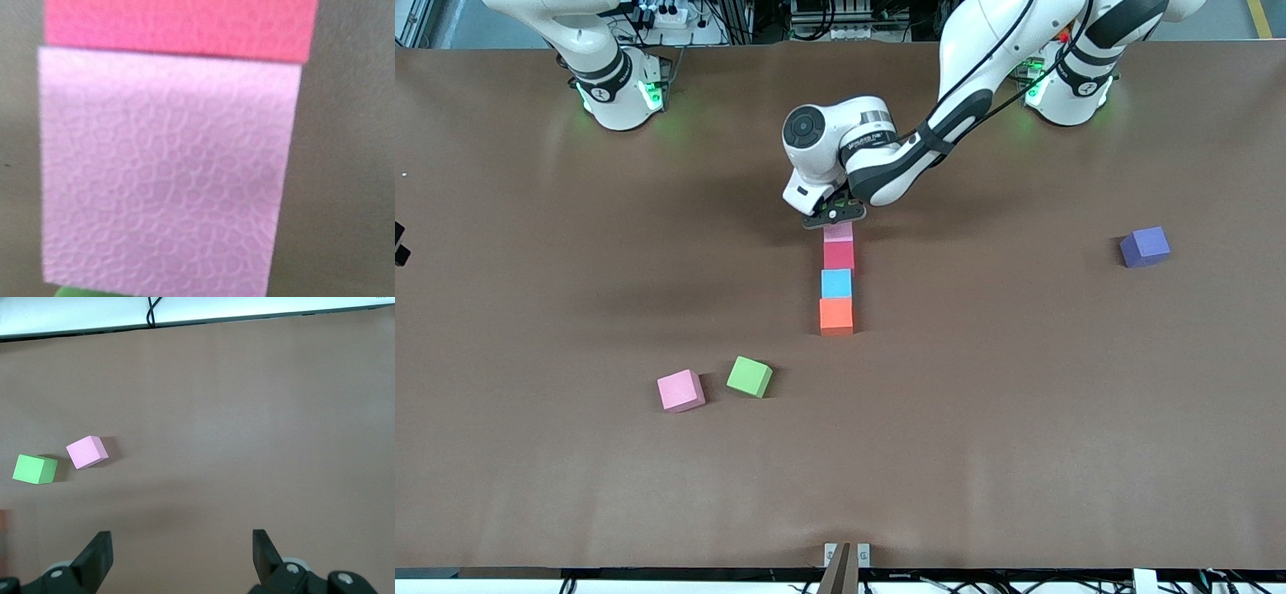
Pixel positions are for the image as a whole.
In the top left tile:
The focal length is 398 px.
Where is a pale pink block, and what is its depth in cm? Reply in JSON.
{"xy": [164, 194], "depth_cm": 10.2}
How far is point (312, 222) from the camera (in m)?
0.157
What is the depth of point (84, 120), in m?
0.099
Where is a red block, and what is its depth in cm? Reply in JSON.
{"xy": [182, 2], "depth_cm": 9.0}
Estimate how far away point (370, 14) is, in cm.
13.4
